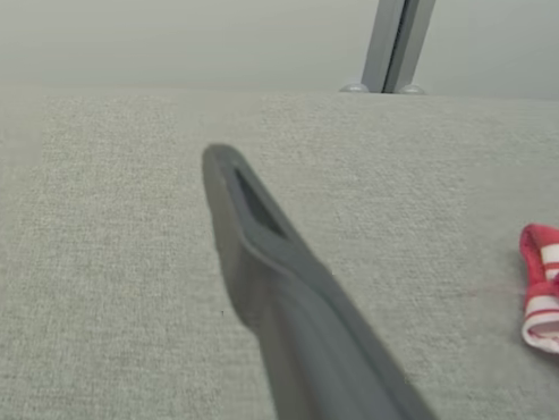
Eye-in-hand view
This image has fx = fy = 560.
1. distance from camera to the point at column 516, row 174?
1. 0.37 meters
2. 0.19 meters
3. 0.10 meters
1
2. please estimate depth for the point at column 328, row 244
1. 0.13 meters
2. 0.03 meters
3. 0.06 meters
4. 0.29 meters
4
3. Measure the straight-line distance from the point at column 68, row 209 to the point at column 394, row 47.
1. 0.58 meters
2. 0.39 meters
1
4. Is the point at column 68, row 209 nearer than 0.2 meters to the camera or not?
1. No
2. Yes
1
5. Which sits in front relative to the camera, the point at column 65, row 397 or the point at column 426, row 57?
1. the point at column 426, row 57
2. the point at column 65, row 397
2
